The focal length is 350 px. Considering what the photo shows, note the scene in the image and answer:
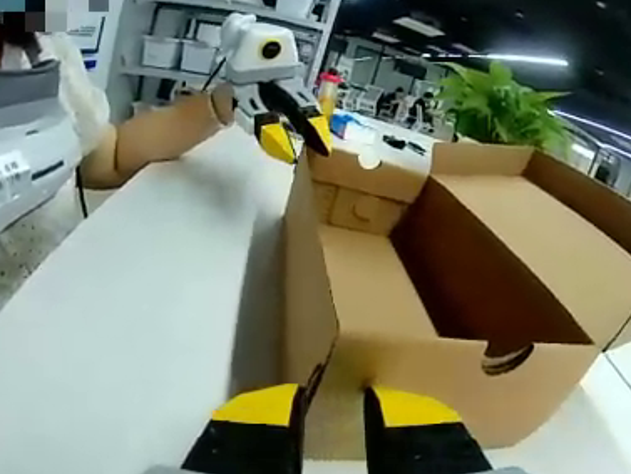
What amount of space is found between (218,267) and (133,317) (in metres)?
0.094

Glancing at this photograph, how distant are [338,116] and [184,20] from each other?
3177 mm

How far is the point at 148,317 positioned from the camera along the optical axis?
215mm

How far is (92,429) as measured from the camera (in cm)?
13.1

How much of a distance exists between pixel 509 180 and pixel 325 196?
23.1 centimetres

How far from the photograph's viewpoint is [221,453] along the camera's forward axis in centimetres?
7.1

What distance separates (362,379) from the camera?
4.72 inches

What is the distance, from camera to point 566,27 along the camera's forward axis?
9.038 ft

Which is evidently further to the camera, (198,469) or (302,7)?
(302,7)

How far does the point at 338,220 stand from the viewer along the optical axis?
1.290 ft

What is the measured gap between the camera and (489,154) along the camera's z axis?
38.4cm

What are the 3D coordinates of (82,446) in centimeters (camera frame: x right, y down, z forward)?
(-11.4, 10.2, 12.0)

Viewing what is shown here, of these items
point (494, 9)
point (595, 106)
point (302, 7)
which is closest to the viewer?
point (302, 7)

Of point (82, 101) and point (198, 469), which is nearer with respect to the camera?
point (198, 469)

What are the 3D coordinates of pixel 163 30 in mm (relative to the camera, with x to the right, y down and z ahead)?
(-1431, -1906, 2645)

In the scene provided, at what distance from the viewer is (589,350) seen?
13.2cm

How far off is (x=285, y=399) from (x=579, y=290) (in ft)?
0.656

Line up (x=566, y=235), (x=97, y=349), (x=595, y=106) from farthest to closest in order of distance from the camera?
(x=595, y=106)
(x=566, y=235)
(x=97, y=349)

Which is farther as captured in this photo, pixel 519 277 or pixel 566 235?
pixel 566 235

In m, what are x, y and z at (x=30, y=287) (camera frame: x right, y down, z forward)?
(-0.207, 0.038, 0.192)

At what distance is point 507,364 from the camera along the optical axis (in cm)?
12.8

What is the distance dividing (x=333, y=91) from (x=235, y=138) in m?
0.513

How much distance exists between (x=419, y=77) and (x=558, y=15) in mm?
2719
